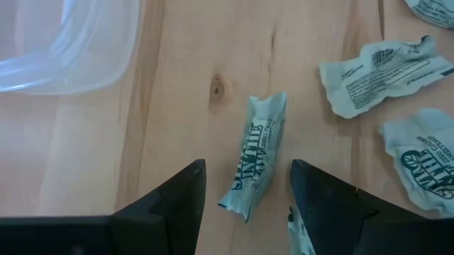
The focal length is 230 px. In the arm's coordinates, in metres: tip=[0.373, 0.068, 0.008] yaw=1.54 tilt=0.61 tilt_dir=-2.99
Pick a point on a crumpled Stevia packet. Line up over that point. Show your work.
Crumpled Stevia packet: pixel (257, 154)
Where the gripper would land: (250, 169)
Error right in the picture ≈ 0.003 m
Error up in the picture ≈ 0.006 m
Picture right, in the arm's axes = (cos(yaw), sin(yaw)) = (cos(1.54), sin(1.54)) = (0.031, 1.000)
Picture up, in the arm's axes = (-sin(yaw), cos(yaw)) = (-1.000, 0.031)
Move = error right × picture right + error up × picture up = 0.003 × (0.031, 1.000) + 0.006 × (-1.000, 0.031) = (-0.006, 0.003) m
Target = tip + move = (0.373, 0.068) + (-0.006, 0.003) = (0.367, 0.071) m
Distance to move = √((-0.006)² + 0.003²) = 0.007 m
Lined up to begin with (within 0.02 m)? 0.007 < 0.02, so yes
